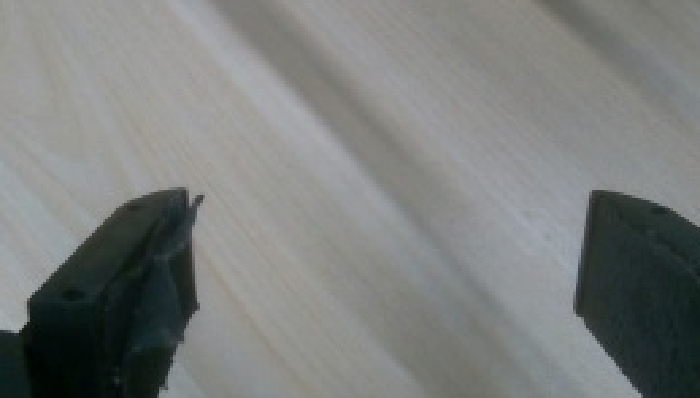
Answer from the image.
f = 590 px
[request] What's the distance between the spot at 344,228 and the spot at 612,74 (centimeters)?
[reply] 8.3 cm
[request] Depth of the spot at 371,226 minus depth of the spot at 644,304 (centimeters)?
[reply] 7.0 cm
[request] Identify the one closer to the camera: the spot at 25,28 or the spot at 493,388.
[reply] the spot at 493,388
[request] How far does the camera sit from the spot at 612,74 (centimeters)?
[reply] 16.0 cm
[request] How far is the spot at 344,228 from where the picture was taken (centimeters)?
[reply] 15.3 cm
